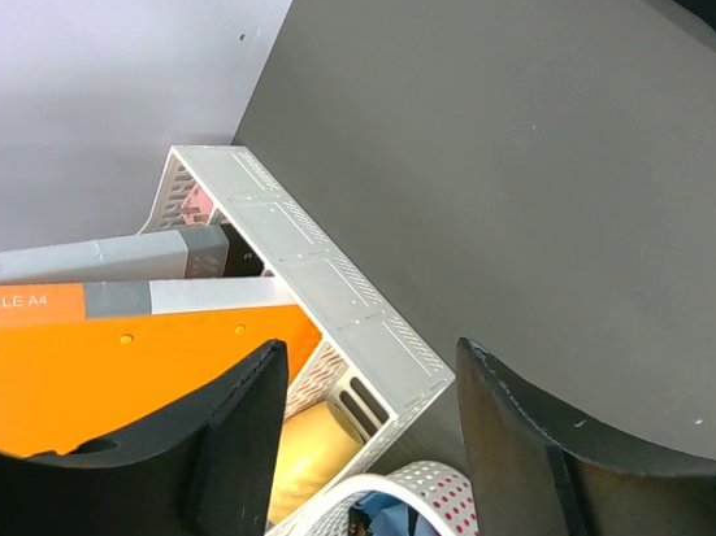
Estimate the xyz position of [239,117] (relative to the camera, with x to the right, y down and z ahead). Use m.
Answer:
(-0.124, -0.158, 0.542)

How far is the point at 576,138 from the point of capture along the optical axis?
0.341 m

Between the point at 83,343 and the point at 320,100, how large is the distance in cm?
28.7

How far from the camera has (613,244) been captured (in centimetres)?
33.6

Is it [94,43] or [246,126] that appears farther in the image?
[246,126]

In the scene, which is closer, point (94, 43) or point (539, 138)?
point (539, 138)

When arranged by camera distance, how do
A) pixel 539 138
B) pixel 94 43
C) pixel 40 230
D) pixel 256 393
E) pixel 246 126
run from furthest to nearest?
pixel 246 126 → pixel 40 230 → pixel 94 43 → pixel 539 138 → pixel 256 393

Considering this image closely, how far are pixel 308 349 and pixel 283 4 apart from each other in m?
0.320

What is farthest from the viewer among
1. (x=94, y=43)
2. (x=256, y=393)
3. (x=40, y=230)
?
(x=40, y=230)

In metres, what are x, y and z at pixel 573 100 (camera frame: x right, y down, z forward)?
(0.144, -0.112, 0.338)

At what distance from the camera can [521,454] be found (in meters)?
0.079

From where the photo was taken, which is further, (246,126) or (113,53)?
(246,126)

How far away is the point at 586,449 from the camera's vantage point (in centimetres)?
6.9

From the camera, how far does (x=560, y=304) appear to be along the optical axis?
365 millimetres

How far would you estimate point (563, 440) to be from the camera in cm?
7.5

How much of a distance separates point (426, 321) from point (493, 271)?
7.8cm

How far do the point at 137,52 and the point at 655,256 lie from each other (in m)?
0.420

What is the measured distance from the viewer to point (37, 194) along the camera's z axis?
1.494 ft

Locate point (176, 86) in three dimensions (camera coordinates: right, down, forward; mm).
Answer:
(-165, -165, 467)

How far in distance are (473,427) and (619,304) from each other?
27.0 cm

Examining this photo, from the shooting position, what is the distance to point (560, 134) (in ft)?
1.138

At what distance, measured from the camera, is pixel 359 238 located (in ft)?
1.547

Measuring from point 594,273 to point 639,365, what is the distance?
70 mm
